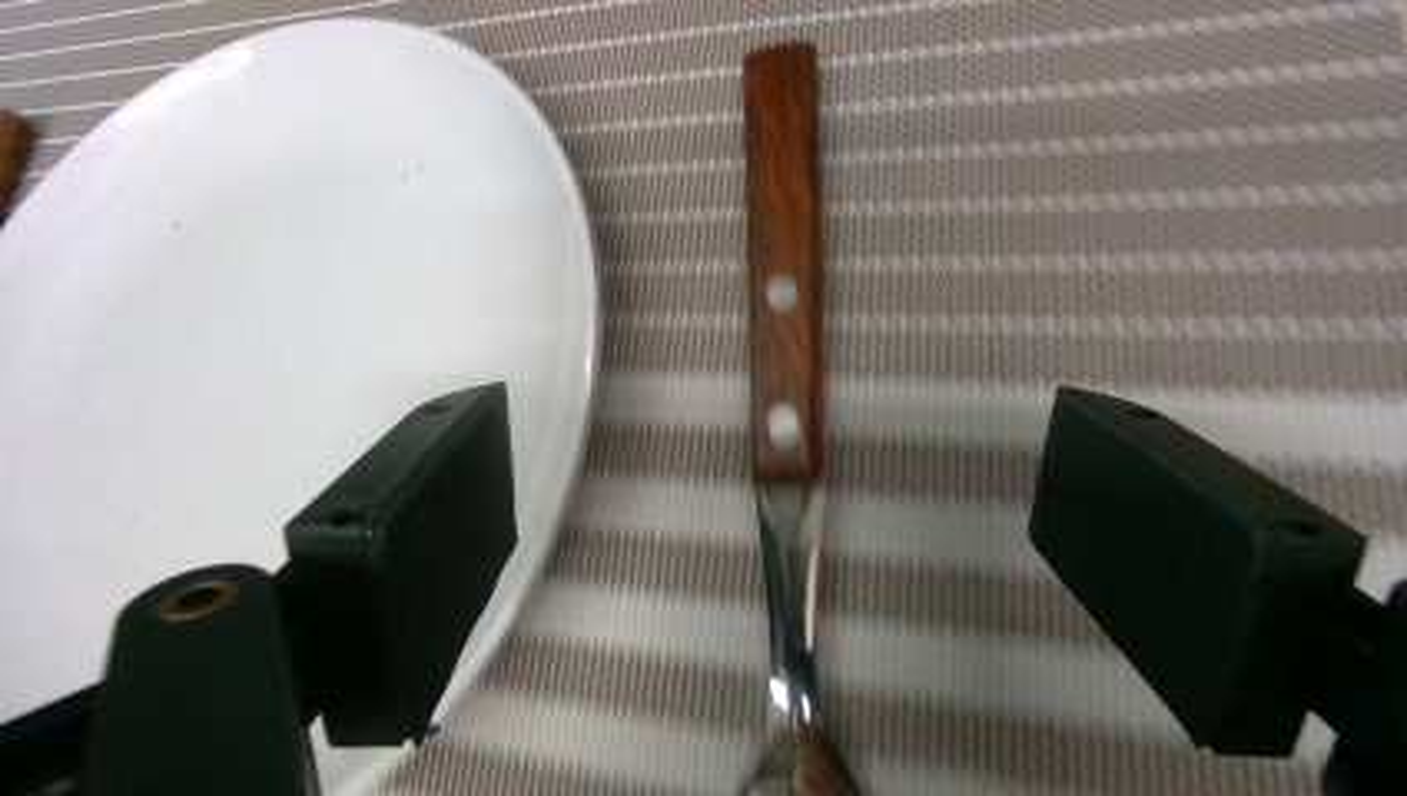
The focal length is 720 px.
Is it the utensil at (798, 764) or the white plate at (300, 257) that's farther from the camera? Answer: The white plate
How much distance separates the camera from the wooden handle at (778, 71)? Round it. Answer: 0.15 metres
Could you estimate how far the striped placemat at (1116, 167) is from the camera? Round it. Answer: 0.14 metres
